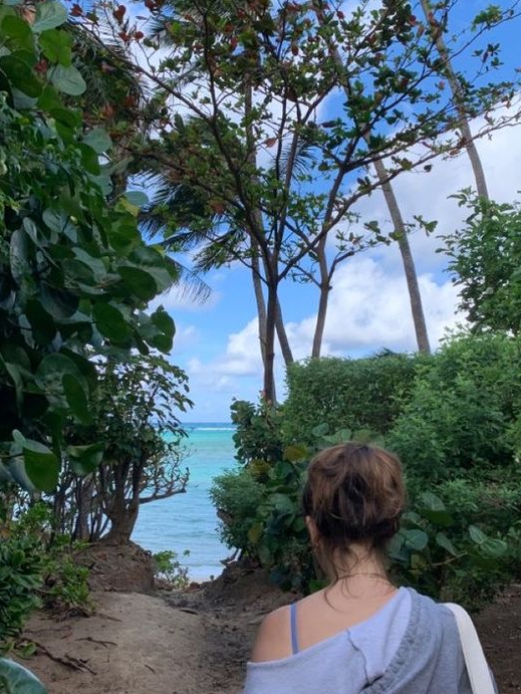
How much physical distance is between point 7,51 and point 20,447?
0.91 metres

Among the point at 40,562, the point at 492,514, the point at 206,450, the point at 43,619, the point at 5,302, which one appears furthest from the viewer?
the point at 206,450

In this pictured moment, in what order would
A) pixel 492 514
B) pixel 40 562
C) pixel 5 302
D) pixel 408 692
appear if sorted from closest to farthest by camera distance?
1. pixel 408 692
2. pixel 5 302
3. pixel 40 562
4. pixel 492 514

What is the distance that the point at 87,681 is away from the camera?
5216 mm

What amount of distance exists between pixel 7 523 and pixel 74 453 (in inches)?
180

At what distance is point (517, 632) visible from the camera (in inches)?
242

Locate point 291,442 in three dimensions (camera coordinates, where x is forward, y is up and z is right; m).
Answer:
(8.30, -0.94, 0.30)

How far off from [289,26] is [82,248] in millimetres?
7974

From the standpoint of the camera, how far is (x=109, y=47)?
33.7ft

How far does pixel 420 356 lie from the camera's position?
842 cm

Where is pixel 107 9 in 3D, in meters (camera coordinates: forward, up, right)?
(9.23, 3.54, -1.60)

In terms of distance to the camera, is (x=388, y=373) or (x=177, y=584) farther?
(x=177, y=584)

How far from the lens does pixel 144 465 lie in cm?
968

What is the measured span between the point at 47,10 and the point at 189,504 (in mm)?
41537

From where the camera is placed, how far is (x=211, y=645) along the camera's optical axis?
6.43 metres

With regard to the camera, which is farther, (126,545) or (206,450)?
(206,450)

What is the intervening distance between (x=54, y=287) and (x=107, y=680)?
13.1 feet

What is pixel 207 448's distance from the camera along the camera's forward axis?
7897 cm

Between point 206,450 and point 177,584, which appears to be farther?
point 206,450

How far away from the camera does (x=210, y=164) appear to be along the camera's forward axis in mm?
9986

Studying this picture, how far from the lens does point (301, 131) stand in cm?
979

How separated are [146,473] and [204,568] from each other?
1489 cm

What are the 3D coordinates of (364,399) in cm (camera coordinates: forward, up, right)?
(847, -52, 104)
